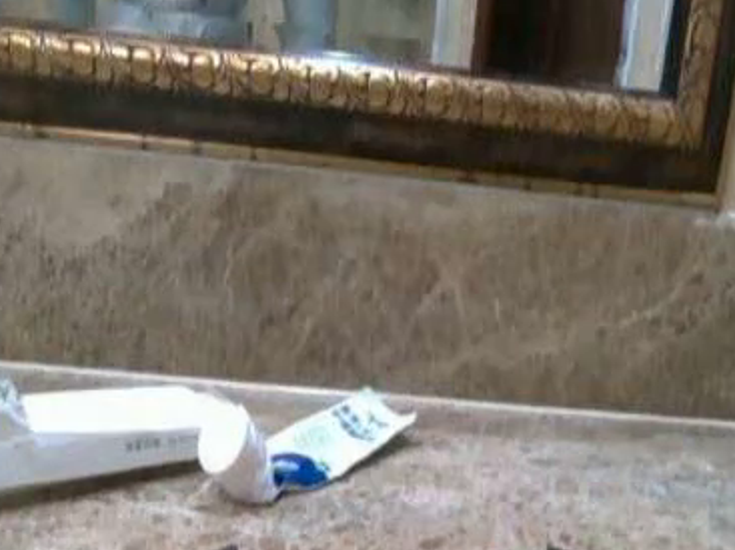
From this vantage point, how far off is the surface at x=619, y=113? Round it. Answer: ~46 centimeters
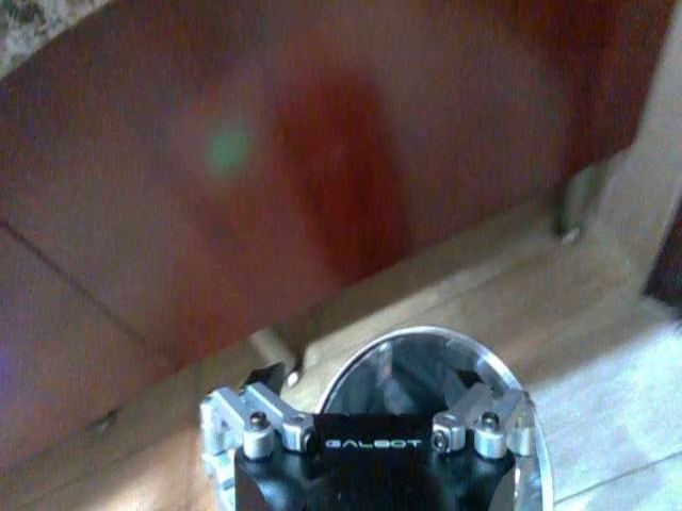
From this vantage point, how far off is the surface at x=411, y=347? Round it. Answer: ~40 centimeters
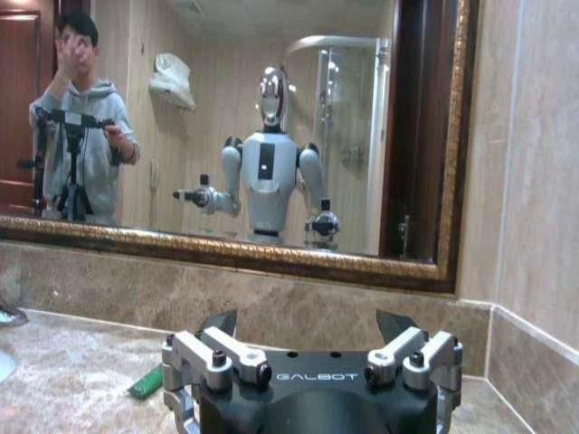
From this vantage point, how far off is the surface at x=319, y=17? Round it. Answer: ~233 centimeters
